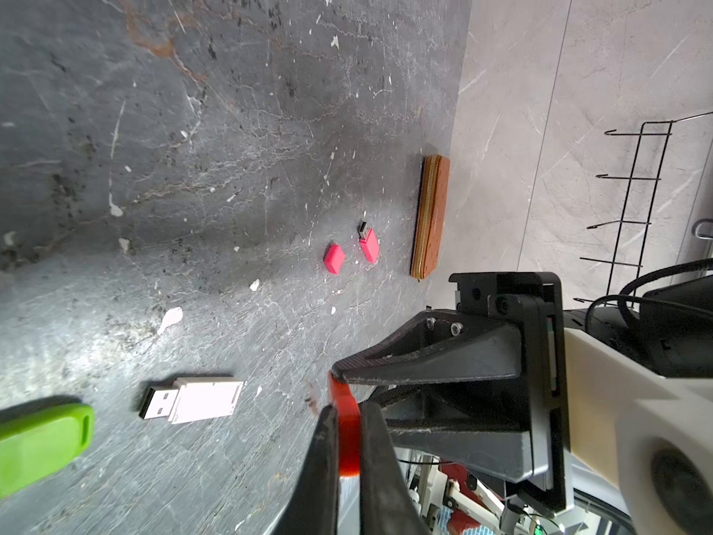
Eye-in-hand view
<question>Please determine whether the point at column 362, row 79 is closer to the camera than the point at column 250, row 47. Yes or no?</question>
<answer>No</answer>
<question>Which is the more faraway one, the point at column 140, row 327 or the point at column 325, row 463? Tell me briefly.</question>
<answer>I'd go with the point at column 140, row 327.</answer>
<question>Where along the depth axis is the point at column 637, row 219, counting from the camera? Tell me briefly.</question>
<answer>58.7 centimeters from the camera.</answer>
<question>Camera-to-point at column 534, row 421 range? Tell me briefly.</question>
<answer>About 12.6 centimeters.</answer>
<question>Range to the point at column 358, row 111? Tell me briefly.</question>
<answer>It's about 25.7 centimeters away.</answer>
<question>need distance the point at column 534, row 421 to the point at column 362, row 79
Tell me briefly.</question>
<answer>roughly 25.4 centimeters</answer>
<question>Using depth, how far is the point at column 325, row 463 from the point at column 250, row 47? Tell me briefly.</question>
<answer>About 17.0 centimeters, straight-line.</answer>
